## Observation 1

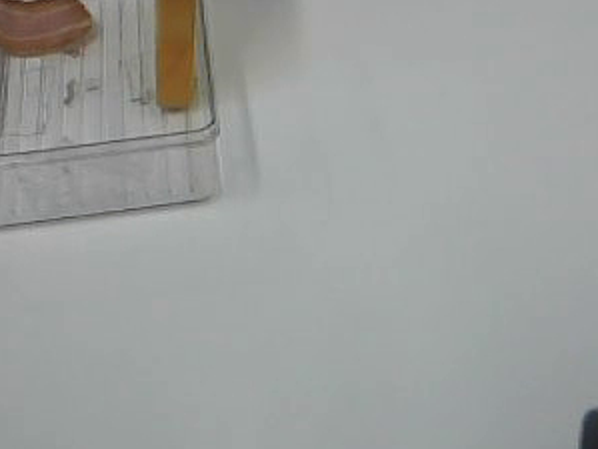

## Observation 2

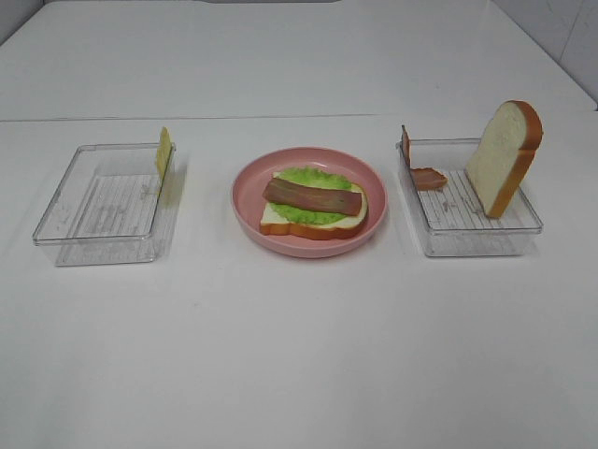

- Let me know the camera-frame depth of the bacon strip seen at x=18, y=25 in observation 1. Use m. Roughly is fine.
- approx. 0.56 metres
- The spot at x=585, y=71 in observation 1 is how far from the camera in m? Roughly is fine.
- approx. 0.52 metres
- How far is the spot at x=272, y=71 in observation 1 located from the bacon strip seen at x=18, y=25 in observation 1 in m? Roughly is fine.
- approx. 0.15 metres
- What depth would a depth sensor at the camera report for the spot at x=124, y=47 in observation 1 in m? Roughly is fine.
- approx. 0.55 metres
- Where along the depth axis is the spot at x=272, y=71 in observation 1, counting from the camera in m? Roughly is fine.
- approx. 0.53 metres
